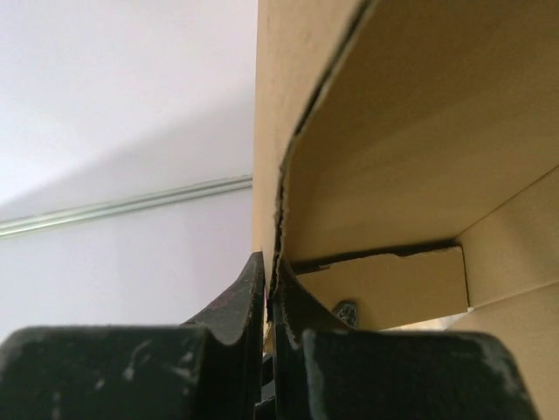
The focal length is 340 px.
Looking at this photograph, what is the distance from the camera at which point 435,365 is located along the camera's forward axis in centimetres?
3.2

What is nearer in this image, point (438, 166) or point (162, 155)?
point (438, 166)

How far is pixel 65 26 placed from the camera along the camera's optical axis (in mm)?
455

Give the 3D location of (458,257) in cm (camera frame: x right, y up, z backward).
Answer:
(14.7, -3.7, -28.0)

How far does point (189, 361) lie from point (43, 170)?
809mm

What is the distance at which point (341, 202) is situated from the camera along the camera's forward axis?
0.200m

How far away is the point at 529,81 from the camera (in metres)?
0.142

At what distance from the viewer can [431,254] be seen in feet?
0.915

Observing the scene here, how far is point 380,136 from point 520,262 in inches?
6.15

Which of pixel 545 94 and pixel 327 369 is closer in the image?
pixel 327 369

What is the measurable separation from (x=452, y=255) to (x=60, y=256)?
33.93 inches

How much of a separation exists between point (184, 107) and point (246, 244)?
36.6 cm

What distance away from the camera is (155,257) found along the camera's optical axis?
2.727ft

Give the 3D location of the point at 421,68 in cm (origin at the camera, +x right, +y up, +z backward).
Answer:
(5.3, 5.4, -12.6)

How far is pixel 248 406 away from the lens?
6.4 centimetres

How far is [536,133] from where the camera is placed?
17.2 centimetres

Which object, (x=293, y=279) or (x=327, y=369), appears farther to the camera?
(x=293, y=279)
